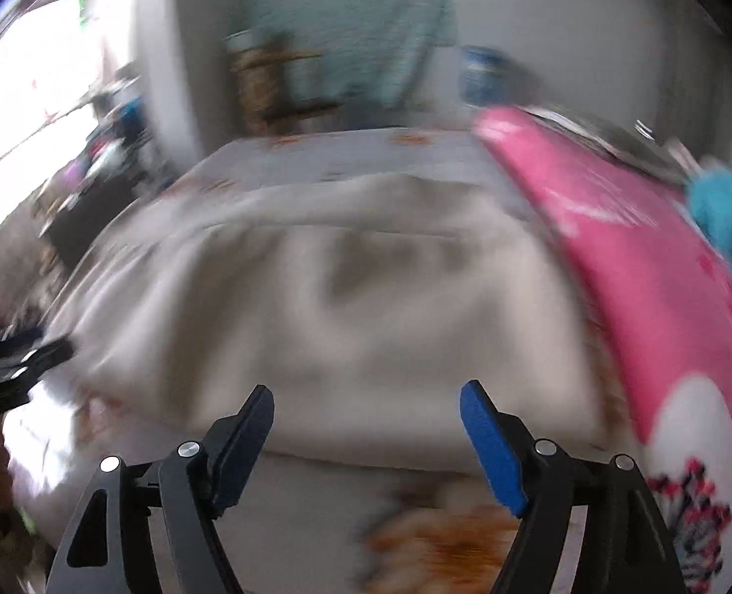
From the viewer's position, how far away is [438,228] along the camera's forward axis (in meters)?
0.231

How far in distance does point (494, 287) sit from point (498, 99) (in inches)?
71.64

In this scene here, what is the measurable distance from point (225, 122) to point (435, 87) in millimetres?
1334

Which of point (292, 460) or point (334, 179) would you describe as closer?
point (292, 460)

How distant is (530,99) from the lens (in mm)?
1471

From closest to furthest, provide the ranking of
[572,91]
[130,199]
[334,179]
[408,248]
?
[408,248]
[334,179]
[130,199]
[572,91]

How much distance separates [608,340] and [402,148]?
1.427ft

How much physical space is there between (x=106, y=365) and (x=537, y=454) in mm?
259

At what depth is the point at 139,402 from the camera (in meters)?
0.141

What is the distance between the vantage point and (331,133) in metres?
0.585

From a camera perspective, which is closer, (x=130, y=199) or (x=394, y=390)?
(x=394, y=390)

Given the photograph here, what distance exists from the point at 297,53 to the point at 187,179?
131.0 centimetres

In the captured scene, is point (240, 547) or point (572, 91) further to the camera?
point (572, 91)

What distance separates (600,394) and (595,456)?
0.039 metres

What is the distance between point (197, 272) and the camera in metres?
0.185

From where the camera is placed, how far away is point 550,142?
1.349 ft

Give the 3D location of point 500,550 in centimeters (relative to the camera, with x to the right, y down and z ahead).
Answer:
(6.7, 12.4, 9.9)

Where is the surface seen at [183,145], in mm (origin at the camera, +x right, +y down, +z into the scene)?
(-1067, -907, 1395)

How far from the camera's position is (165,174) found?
4.997ft

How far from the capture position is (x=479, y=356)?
0.503 ft

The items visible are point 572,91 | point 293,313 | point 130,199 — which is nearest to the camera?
point 293,313

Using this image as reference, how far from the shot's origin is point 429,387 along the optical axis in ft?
0.463

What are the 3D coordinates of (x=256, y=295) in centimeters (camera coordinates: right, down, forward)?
(-7.0, -0.2, 18.7)
